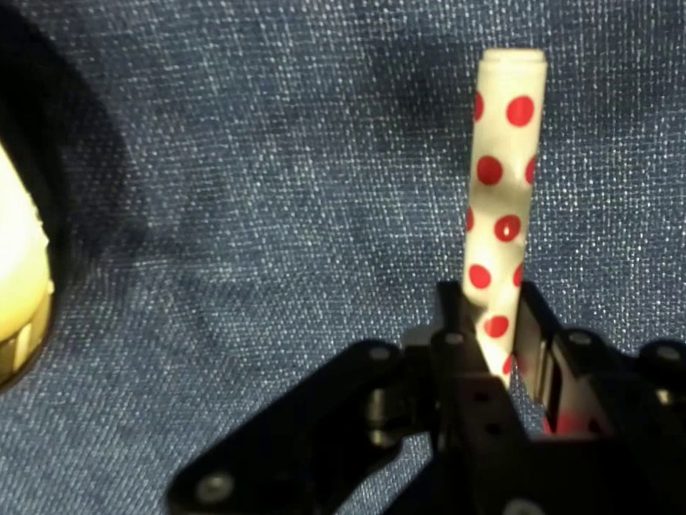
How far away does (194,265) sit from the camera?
26.6 centimetres

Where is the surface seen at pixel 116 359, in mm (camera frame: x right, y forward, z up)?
(-125, 303, -56)

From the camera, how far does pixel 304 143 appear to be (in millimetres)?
230

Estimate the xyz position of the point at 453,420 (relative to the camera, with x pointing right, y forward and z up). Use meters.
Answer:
(0.019, 0.091, -0.029)

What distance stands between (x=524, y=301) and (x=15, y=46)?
225 mm

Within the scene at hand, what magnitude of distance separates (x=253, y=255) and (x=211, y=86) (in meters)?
0.08

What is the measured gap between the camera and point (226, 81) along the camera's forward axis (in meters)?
0.22

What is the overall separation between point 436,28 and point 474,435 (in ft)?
0.55

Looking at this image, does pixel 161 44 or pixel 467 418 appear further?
pixel 161 44

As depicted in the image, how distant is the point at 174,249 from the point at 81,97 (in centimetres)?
7.6

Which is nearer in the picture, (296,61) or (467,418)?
(467,418)

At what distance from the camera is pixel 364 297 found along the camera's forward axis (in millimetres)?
263

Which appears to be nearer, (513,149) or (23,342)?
(513,149)

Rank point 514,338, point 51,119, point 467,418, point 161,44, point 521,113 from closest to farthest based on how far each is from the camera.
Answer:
point 467,418 → point 521,113 → point 514,338 → point 161,44 → point 51,119

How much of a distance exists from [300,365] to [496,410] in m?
0.21

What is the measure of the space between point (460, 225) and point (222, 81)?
0.393 feet

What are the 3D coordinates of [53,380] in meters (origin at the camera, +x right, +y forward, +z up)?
(-0.164, 0.316, -0.071)

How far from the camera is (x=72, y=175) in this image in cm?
25.1

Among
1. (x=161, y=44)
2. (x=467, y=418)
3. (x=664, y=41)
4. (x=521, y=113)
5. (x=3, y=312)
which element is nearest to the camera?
(x=467, y=418)

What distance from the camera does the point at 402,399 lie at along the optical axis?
0.12m

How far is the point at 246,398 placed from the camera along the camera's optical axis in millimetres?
304

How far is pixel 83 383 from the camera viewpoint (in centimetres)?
31.4

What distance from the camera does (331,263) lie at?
0.26 metres
